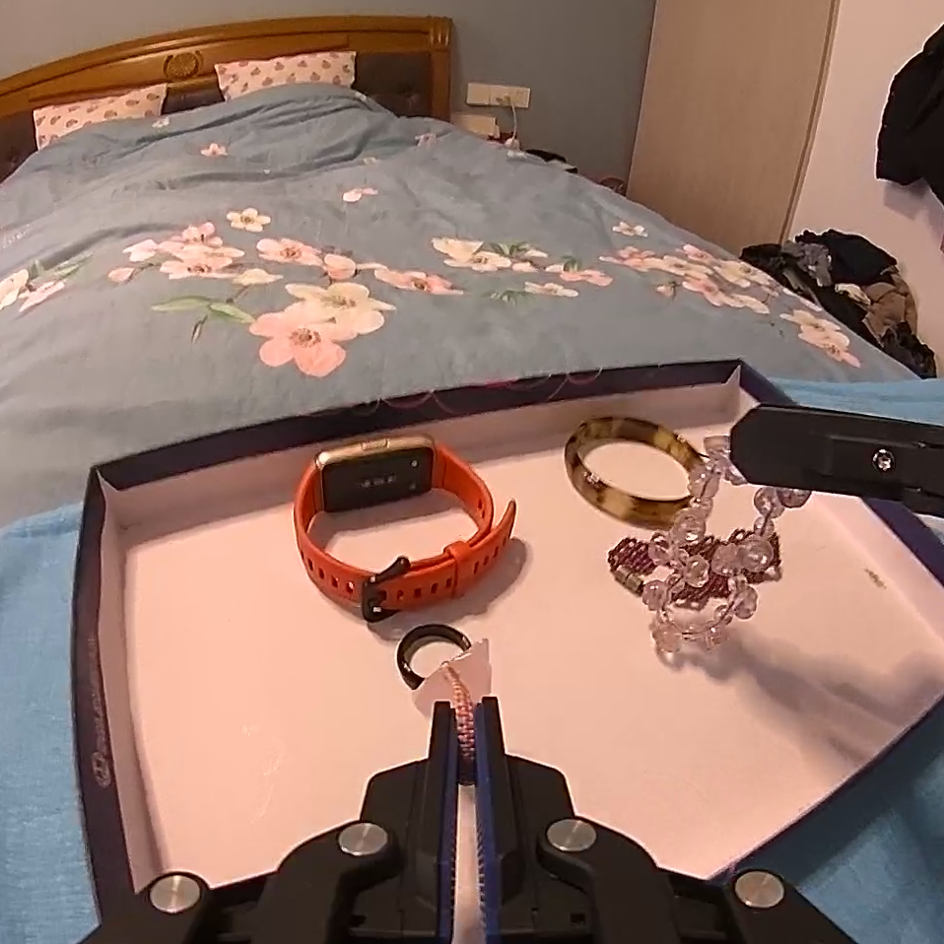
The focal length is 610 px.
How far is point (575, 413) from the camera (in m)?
0.253
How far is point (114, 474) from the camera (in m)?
0.187
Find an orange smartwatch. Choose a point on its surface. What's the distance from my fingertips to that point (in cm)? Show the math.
Where the fingertips would meet: at (458, 721), depth ≈ 13.1 cm
Orange smartwatch: at (373, 472), depth ≈ 20.7 cm
Ahead = object depth - fingertip depth = 20.7 - 13.1 = 7.6 cm
Right of the fingertips ≈ -2.9 cm
Down from the fingertips ≈ -6.6 cm
Distance = sqrt(ahead^2 + right^2 + down^2) = sqrt(7.6^2 + (-2.9)^2 + (-6.6)^2) = 10.5 cm
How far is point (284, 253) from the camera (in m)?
0.612
